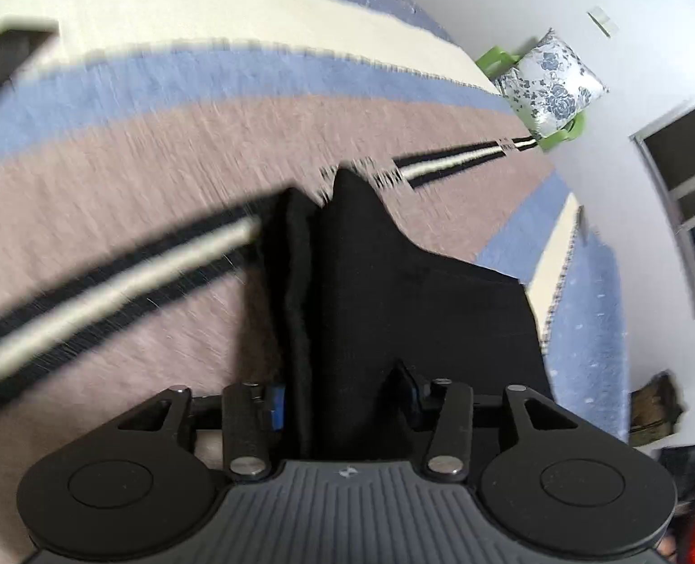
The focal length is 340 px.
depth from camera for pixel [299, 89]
11 inches.
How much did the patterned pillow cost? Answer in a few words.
Can't tell from the photo.
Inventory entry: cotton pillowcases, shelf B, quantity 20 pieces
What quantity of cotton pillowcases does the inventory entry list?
The entry lists 20 pieces.
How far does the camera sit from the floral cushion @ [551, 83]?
44 inches.
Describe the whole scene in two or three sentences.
A black gripper is positioned over a piece of black fabric lying on a striped blanket in pink, blue, cream and black. At the far end, a white pillow with a blue-grey floral pattern rests against something bright green near a white wall. A dark framed object is partly visible at the right edge.
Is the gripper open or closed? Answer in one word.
Open
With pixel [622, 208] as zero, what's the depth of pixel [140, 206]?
-46 inches.
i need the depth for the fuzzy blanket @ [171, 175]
6 inches.
